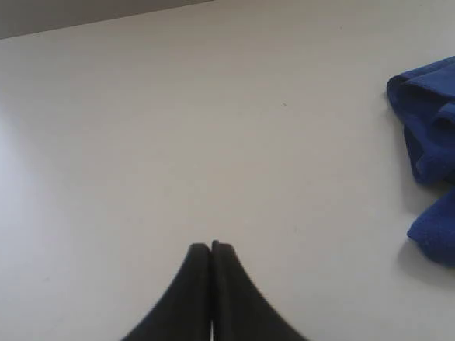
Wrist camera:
I'd like the distance from the camera to the towel at (x=432, y=154). I need it in meters. A rough figure will do. Format: JSON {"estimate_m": 0.28}
What's the left-right separation from the fingertips to the towel at (x=432, y=154) in meters? A rough figure will do. Format: JSON Positive means right. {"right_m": 0.16}
